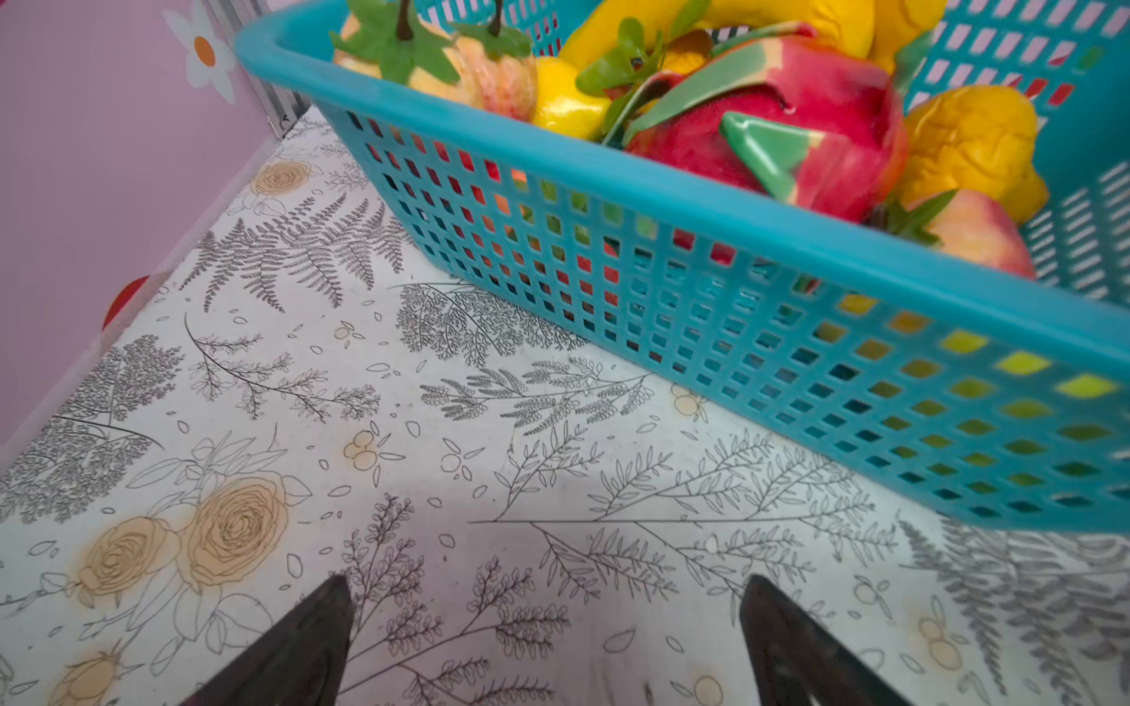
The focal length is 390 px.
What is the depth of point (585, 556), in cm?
14.6
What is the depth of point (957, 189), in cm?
15.9
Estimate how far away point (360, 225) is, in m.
0.253
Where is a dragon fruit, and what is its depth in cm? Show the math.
Position in the image: (783, 121)
Edges: (684, 80), (906, 151)
Size in pixels = sqrt((906 - 684)**2 + (151 - 80)**2) = 233 px
Actual size ~ 9.3 cm
Distance from the camera = focal length * actual size / size in pixels = 390 * 9.3 / 233 = 15.6 cm
